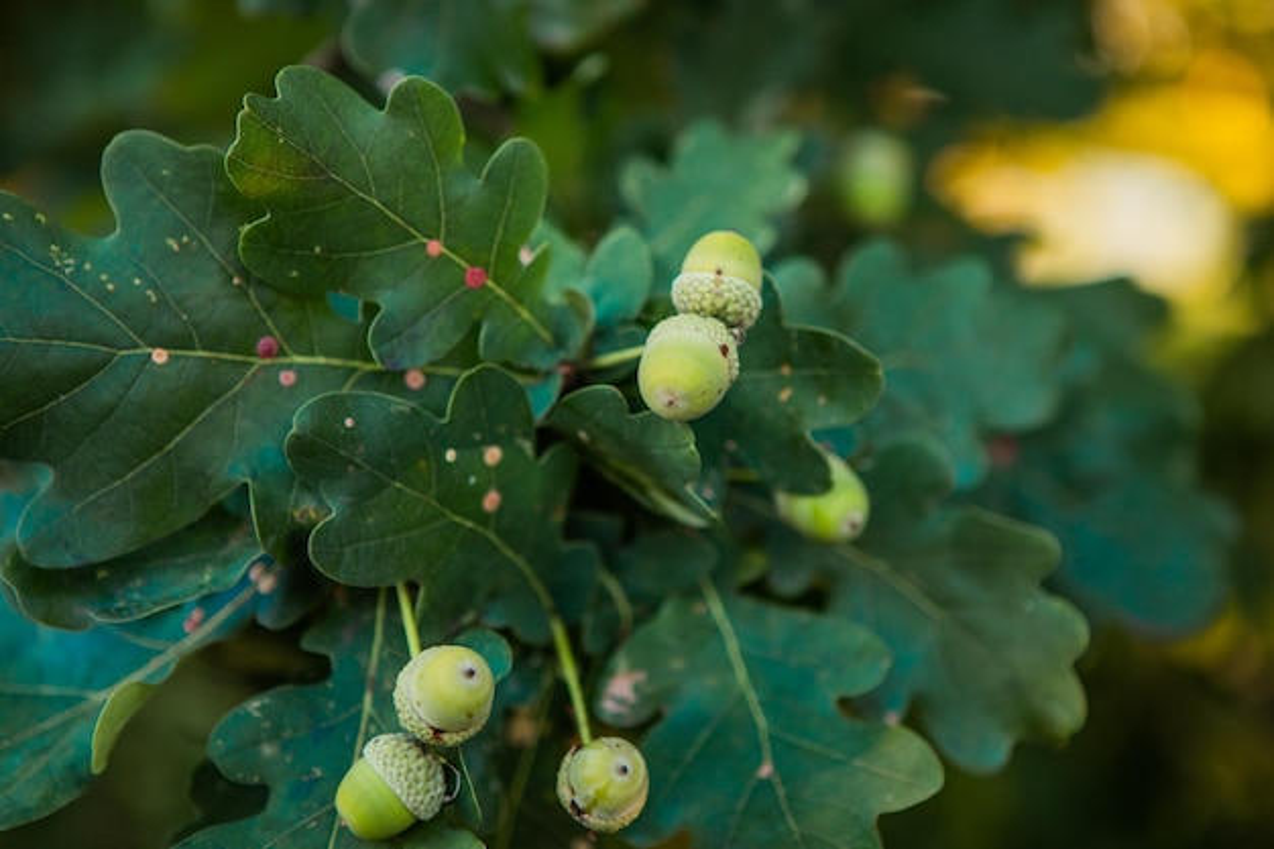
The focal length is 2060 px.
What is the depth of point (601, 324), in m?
0.401
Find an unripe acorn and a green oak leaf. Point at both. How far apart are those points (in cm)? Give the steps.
Unripe acorn: at (391, 788), depth ≈ 35.1 cm
Green oak leaf: at (401, 218), depth ≈ 37.7 cm
Offset in the image plane ≈ 10.0 cm
Depth offset = 37.7 - 35.1 = 2.6 cm
Total distance = √(offset in the image plane² + depth offset²) = √(10.0² + 2.6²) = 10.3 cm
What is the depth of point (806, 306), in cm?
45.2
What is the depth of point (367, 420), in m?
0.363
